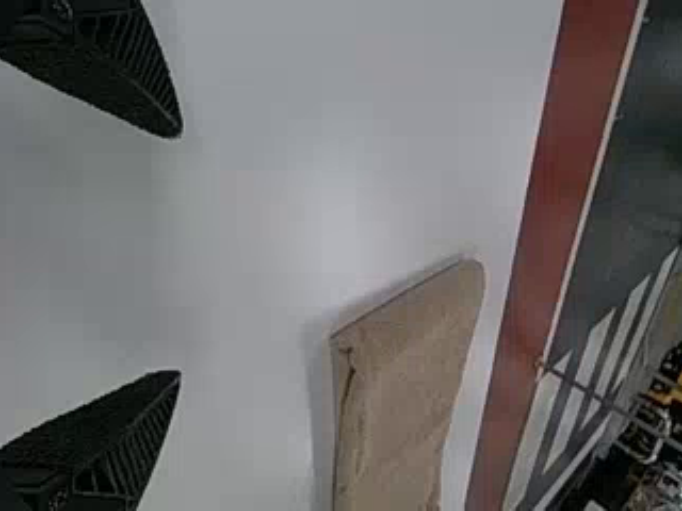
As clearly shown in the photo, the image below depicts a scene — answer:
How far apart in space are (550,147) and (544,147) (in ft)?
0.23

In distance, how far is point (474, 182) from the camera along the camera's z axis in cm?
40.4

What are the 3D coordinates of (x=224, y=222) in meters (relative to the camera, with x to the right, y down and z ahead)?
(-0.064, -0.018, 0.260)

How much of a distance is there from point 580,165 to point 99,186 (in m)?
2.79

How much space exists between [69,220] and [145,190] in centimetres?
3.5

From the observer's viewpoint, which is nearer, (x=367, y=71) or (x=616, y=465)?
(x=367, y=71)

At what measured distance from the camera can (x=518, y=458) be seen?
3942 mm

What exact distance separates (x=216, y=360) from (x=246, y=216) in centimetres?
9.7

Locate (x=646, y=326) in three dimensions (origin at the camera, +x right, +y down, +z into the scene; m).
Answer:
(3.901, 0.911, 5.655)

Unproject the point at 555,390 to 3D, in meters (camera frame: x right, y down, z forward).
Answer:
(1.823, 1.152, 3.824)

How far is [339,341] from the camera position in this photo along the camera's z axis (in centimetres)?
35.1

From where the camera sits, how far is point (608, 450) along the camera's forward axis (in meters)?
6.75

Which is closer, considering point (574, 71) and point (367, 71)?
point (367, 71)

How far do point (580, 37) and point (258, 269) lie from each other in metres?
2.28

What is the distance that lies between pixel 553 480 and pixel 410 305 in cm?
601.3

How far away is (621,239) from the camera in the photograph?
3593 millimetres

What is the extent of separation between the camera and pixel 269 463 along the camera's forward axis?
375 millimetres

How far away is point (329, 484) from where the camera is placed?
0.45 metres

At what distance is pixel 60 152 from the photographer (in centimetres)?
19.7

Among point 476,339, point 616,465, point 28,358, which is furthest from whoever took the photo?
point 616,465

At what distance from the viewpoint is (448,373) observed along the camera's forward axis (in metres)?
0.49

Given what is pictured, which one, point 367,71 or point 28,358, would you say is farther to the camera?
point 367,71

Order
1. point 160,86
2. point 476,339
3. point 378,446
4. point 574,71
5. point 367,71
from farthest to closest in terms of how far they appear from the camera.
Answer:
1. point 574,71
2. point 476,339
3. point 378,446
4. point 367,71
5. point 160,86
